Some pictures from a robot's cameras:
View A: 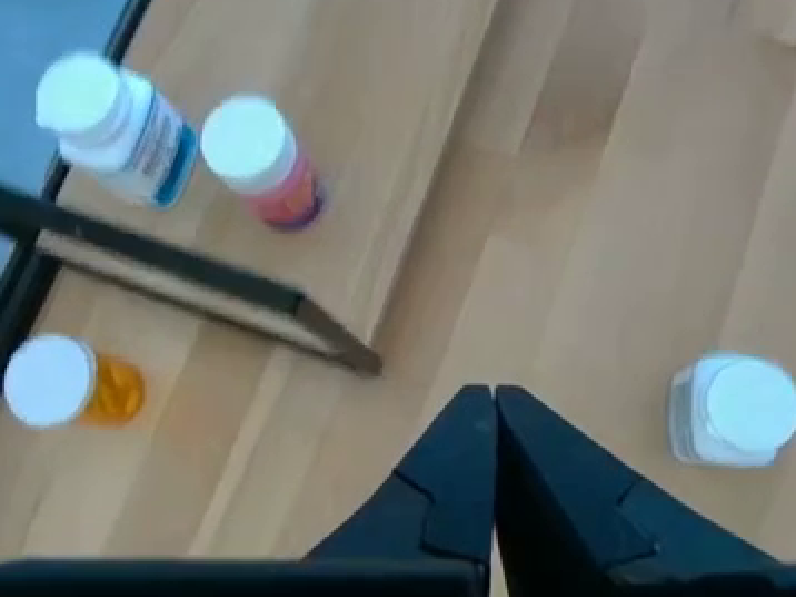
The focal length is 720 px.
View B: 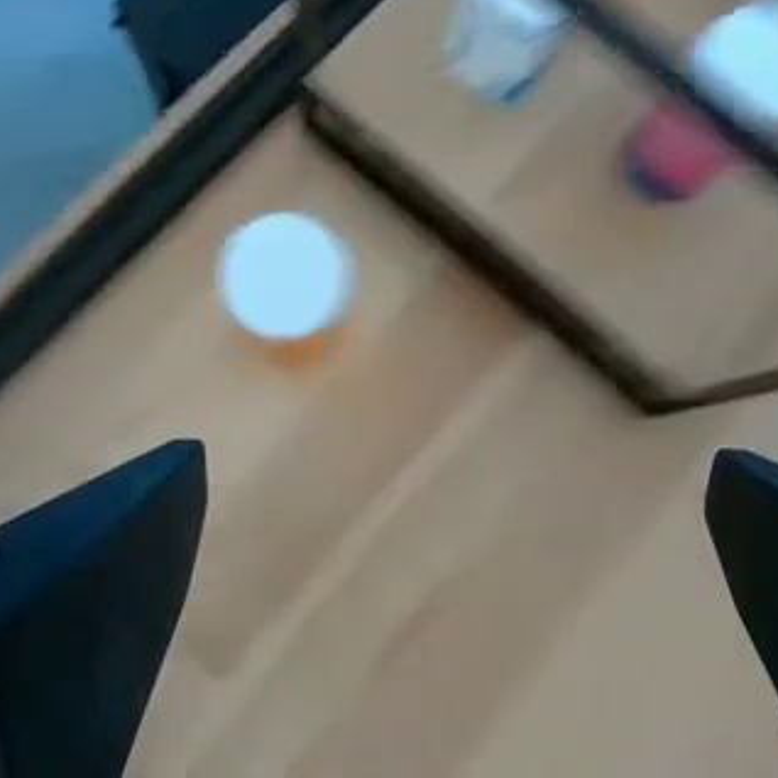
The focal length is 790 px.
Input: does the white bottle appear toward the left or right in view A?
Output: left
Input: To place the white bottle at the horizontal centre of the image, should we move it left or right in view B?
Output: left
